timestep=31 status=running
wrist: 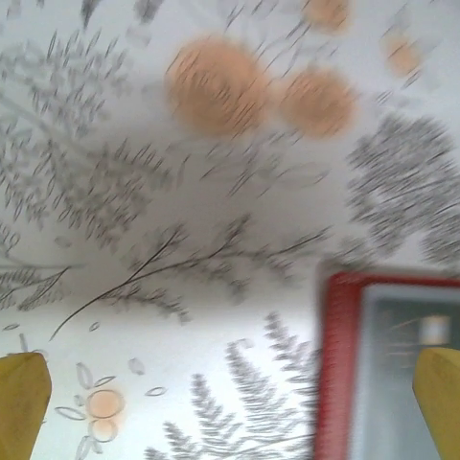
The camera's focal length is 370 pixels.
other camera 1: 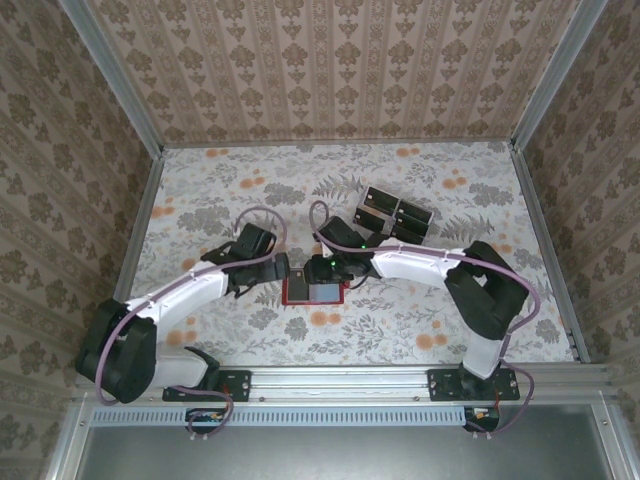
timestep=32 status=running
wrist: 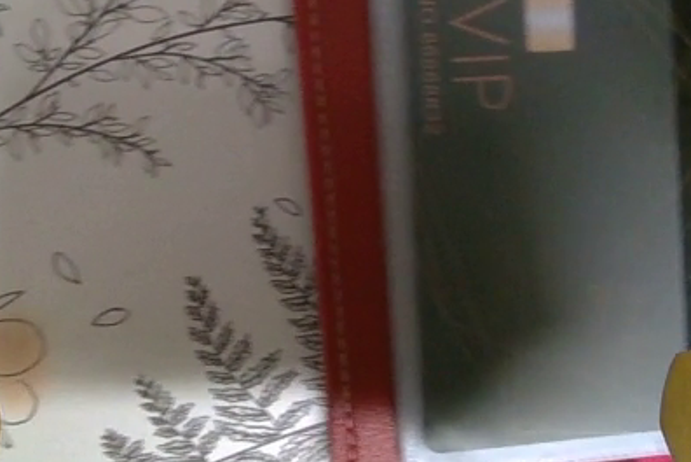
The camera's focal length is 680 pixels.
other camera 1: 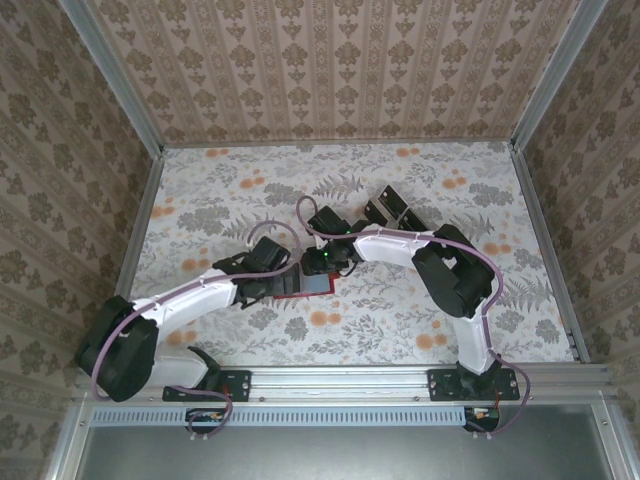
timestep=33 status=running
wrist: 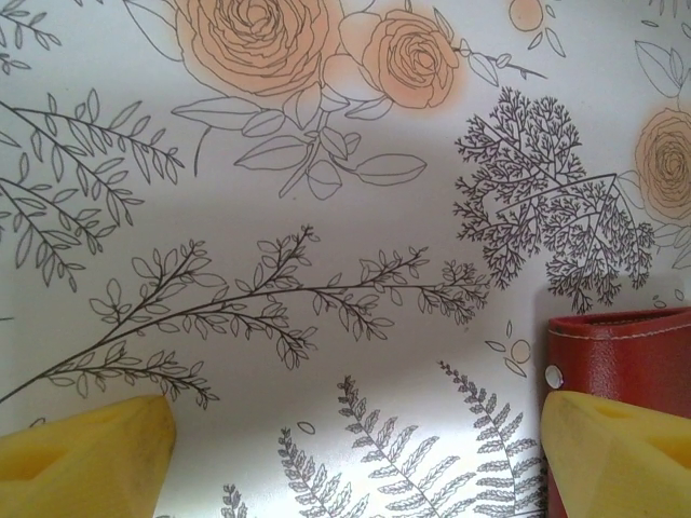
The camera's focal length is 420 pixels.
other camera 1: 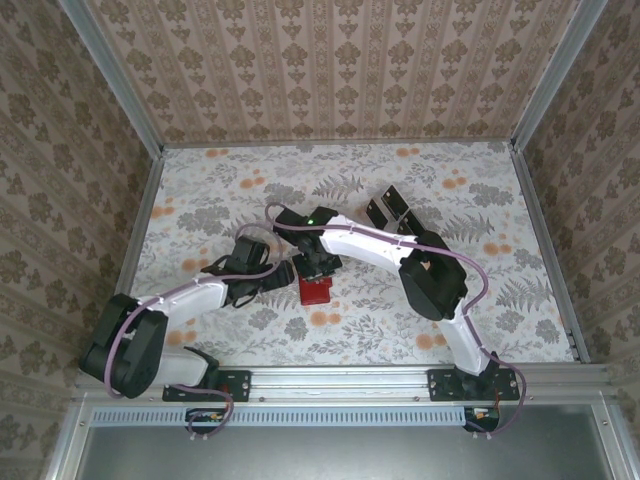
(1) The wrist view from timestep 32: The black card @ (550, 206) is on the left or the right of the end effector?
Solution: Right
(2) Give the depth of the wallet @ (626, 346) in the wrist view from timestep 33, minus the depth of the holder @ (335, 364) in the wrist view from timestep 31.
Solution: -3.8 cm
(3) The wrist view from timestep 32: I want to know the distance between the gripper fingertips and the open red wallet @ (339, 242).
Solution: 3.7 cm
